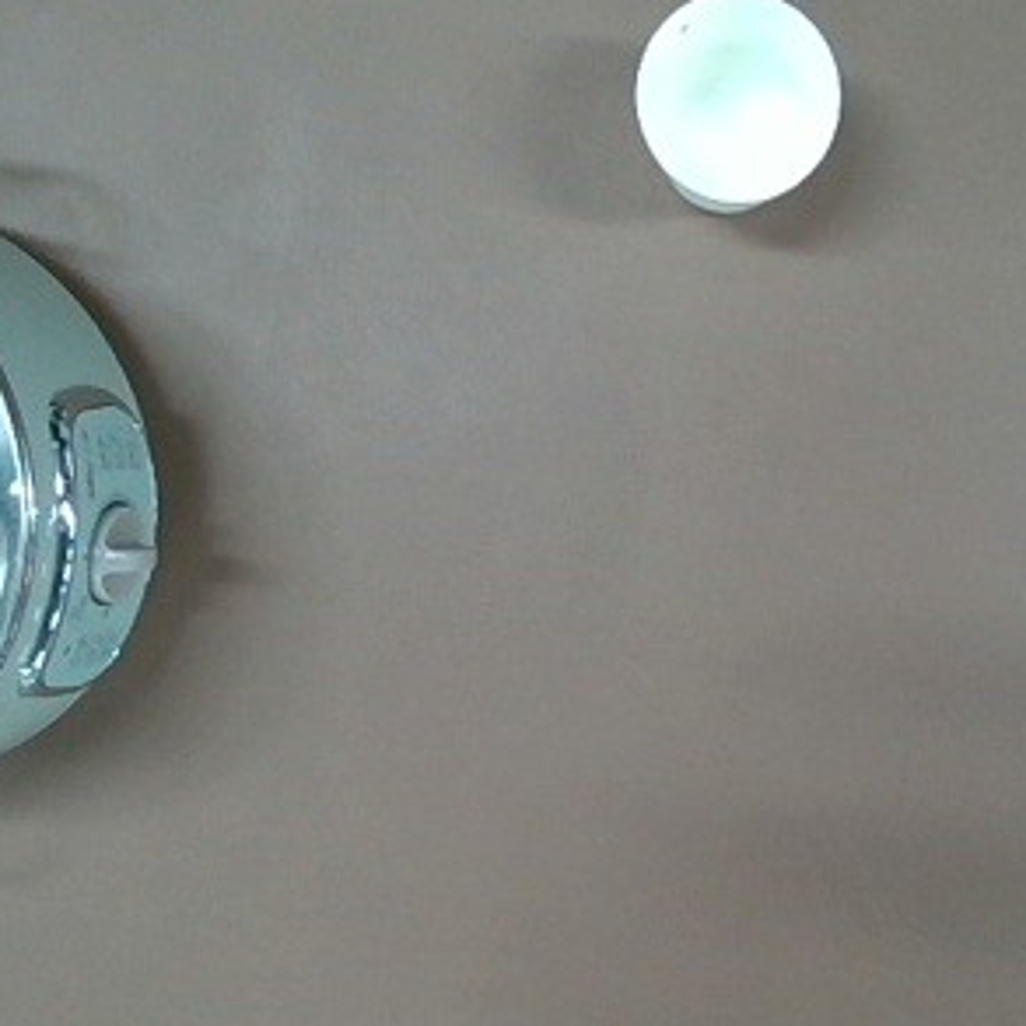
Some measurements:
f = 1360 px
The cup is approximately 7.6 cm in width.
